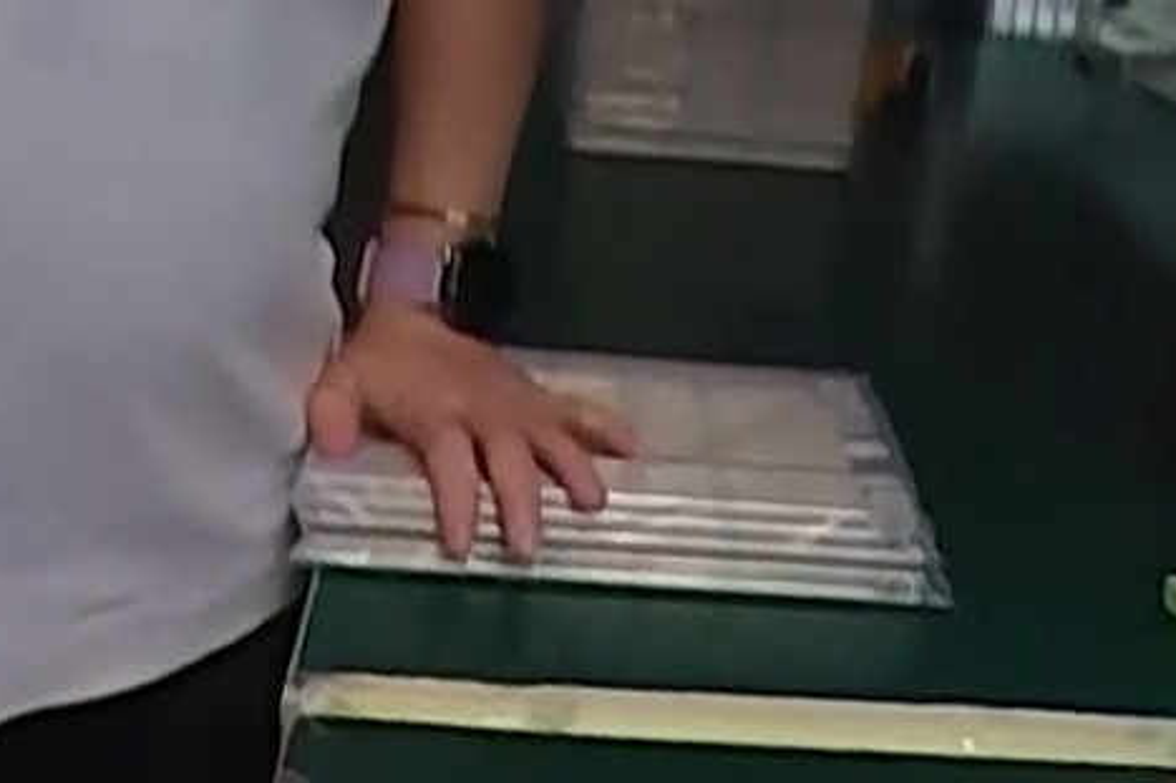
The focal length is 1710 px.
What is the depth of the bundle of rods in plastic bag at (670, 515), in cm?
74.2
